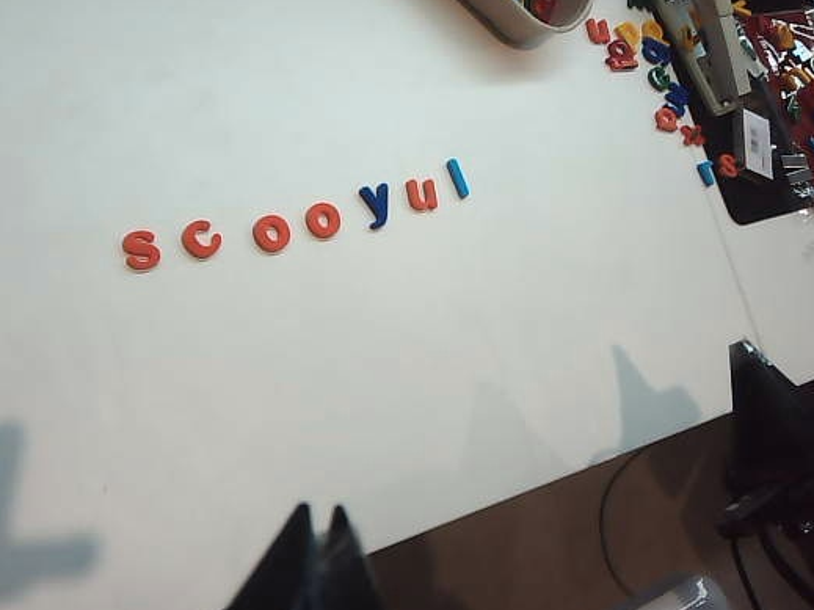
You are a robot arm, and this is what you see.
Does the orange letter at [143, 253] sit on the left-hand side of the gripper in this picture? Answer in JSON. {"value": true}
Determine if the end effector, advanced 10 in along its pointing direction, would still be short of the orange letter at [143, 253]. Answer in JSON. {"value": true}
